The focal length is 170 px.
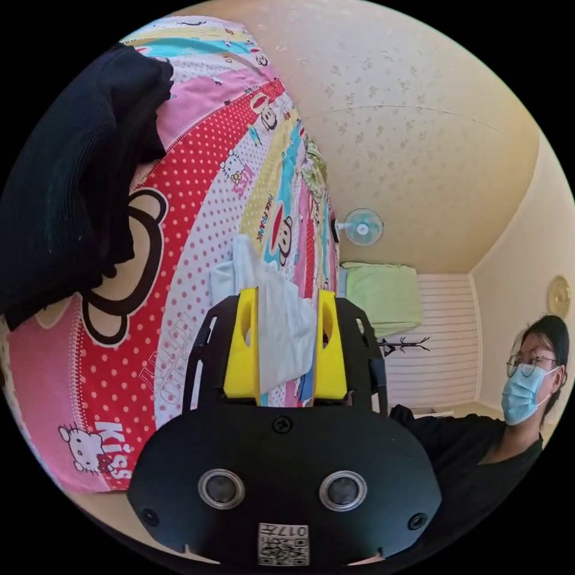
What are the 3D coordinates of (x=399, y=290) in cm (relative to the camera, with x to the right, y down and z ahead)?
(135.5, -2.4, 185.6)

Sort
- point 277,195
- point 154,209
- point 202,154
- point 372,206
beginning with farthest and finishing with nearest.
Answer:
1. point 372,206
2. point 277,195
3. point 202,154
4. point 154,209

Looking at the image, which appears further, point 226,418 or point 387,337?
point 387,337

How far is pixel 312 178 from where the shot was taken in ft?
2.523

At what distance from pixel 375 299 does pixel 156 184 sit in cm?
208.1

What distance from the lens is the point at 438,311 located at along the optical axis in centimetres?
185.6

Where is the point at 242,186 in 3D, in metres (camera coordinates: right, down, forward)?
(-0.103, -0.226, 0.311)

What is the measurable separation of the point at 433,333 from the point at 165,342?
273.2 cm

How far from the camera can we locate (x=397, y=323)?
177.7 centimetres

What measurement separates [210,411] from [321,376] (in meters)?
0.047

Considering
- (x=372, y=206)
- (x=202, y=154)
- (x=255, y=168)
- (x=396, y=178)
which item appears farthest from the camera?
(x=372, y=206)

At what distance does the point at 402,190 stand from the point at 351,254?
1001mm

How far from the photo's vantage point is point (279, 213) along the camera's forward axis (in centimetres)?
46.9

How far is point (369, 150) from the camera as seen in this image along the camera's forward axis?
2.611ft

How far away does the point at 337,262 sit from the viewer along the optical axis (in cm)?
134.2

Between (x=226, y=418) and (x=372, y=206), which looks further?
(x=372, y=206)

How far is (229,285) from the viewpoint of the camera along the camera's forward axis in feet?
0.885

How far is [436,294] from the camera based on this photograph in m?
1.928

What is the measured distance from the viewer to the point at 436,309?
6.152 feet

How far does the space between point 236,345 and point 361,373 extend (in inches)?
2.38

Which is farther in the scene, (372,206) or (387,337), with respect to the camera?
(387,337)

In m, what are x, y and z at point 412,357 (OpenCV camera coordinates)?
(1.625, 0.872, 1.821)

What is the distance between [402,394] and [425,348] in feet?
2.280
